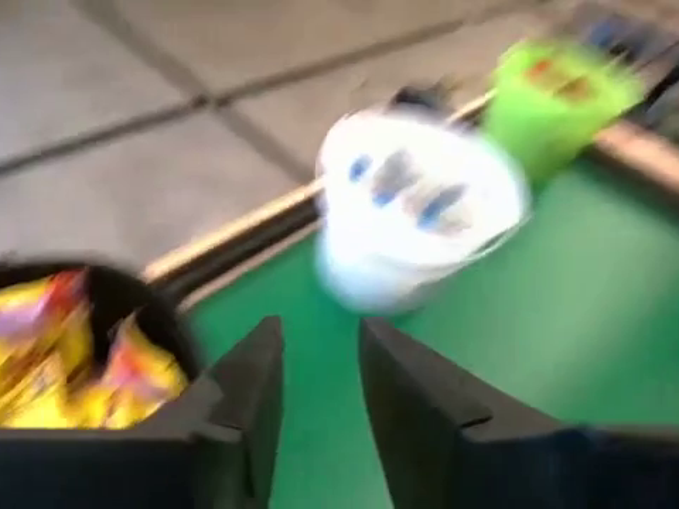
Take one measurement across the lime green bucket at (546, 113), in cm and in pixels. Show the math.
True size ≈ 14.1 cm
Edge pixels: (509, 51), (590, 140)
Size in pixels = √((590 − 509)² + (140 − 51)²) = 120 px
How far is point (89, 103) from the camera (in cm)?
199.3
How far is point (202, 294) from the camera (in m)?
0.378
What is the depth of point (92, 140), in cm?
182.8
